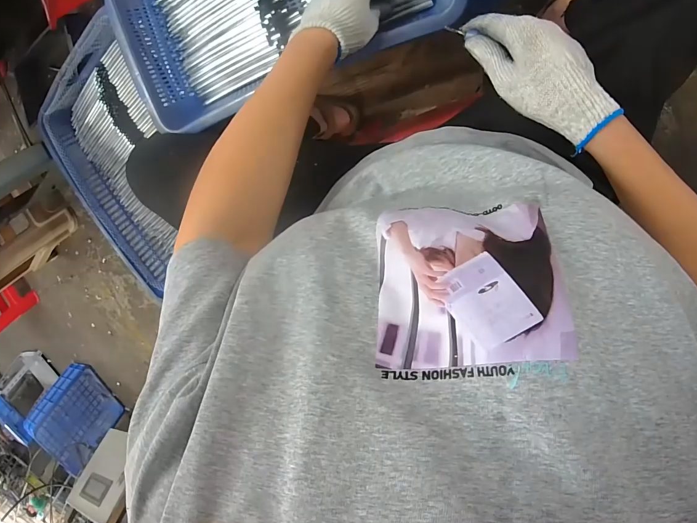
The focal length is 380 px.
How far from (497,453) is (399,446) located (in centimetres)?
4.1

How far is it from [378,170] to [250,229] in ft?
0.378

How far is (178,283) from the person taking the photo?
0.245 m

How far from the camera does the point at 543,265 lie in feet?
0.520

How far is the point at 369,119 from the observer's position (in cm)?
72.5

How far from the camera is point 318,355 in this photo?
0.565 ft

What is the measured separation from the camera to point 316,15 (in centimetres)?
30.8

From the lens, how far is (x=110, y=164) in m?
0.800

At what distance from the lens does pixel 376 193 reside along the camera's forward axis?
30.6cm

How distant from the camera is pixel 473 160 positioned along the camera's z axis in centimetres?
25.2

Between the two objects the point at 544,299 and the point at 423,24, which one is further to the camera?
the point at 423,24

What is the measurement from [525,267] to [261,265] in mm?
140

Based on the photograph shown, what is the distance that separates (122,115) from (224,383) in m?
0.811

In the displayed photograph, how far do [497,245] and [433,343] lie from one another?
0.056 meters

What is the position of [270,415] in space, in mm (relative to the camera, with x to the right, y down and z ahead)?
(-37, 73, 165)

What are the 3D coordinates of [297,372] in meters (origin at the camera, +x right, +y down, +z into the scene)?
(-0.024, 0.052, 0.173)

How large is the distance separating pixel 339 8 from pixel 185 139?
0.914ft

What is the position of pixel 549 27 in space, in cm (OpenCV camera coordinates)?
(14.2, -16.5, 20.3)

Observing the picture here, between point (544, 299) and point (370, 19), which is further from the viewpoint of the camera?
point (370, 19)

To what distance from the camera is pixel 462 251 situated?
0.174 metres
